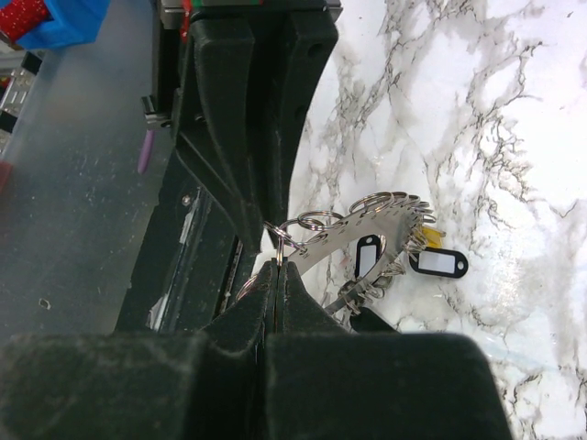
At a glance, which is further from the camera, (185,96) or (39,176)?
(39,176)

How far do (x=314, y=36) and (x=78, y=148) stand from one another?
508 millimetres

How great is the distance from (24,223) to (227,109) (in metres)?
0.534

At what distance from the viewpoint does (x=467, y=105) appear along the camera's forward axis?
32.2cm

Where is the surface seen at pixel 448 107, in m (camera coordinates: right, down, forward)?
(0.139, -0.105, 0.328)

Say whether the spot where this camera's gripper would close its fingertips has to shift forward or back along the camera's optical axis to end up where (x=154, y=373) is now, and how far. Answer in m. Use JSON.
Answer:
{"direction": "back", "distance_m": 0.117}

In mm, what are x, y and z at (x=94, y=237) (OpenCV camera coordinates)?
(-259, 21, 461)

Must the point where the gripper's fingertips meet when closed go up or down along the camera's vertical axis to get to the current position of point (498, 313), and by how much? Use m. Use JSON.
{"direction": "down", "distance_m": 0.050}

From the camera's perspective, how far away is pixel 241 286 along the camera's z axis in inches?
14.23

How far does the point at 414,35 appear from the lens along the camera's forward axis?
364mm

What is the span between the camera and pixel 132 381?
3.1 cm

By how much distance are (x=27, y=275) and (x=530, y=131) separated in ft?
2.031

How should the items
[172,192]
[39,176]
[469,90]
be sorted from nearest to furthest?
[469,90] → [172,192] → [39,176]

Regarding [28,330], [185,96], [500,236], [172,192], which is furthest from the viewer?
[28,330]

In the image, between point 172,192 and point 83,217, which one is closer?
point 172,192

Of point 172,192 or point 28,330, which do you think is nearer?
point 172,192

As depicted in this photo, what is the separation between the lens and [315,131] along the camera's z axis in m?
0.378

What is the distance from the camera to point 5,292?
50.1 centimetres

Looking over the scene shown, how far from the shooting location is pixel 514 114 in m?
0.304

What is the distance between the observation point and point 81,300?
1.441ft

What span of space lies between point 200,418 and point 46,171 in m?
0.634

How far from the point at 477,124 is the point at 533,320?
167 mm

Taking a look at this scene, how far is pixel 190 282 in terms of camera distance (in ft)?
1.262

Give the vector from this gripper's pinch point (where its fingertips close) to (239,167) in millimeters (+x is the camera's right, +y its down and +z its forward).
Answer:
(-21, -46, 25)

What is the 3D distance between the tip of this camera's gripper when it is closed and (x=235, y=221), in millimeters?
66

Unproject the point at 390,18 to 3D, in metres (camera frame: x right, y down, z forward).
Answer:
(0.100, -0.217, 0.380)

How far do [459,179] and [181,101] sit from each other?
0.239m
